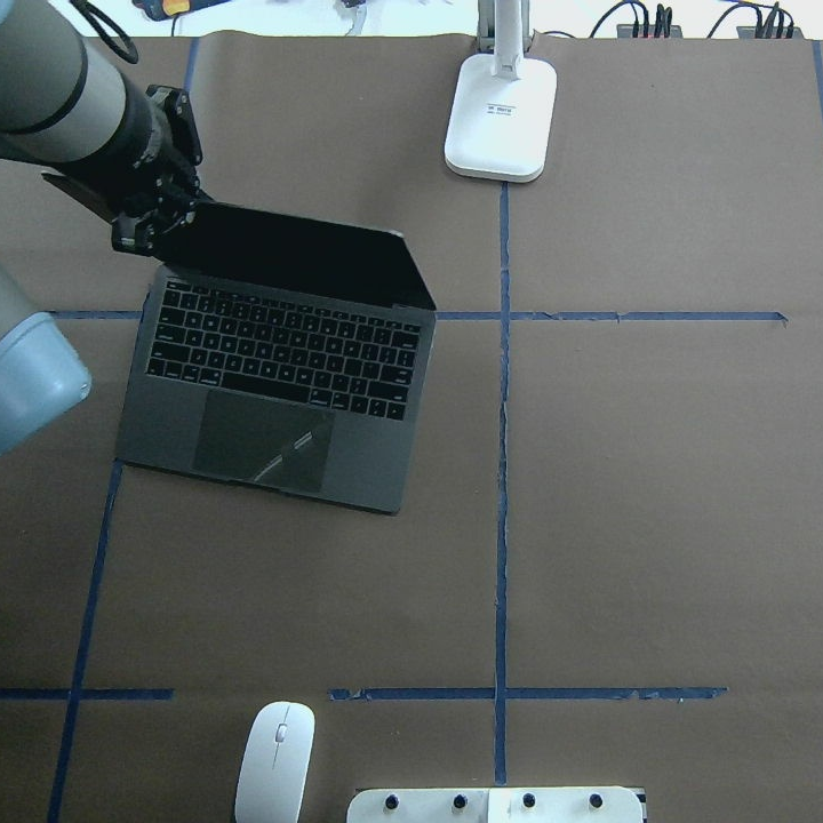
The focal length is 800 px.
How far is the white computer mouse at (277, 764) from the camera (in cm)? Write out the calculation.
Endpoints: (244, 758), (310, 769)
Physical size ≈ 5.8 cm
Apparent size = √((310 - 244)² + (769 - 758)²) = 67 px
Distance from the camera = focal length · physical size / apparent size = 800 · 5.8 / 67 = 69.3 cm
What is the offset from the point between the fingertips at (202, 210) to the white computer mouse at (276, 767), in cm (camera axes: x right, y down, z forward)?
4.8, 48.1, 4.2
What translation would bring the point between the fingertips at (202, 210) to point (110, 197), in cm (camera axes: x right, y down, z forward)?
-0.8, 2.4, -13.3
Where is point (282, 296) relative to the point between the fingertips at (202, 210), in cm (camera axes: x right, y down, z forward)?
1.3, 4.6, 17.8
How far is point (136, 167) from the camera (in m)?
0.509
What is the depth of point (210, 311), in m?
0.844
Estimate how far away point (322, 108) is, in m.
0.993
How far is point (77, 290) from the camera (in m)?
0.901
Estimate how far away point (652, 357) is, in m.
0.886
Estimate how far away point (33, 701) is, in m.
0.749
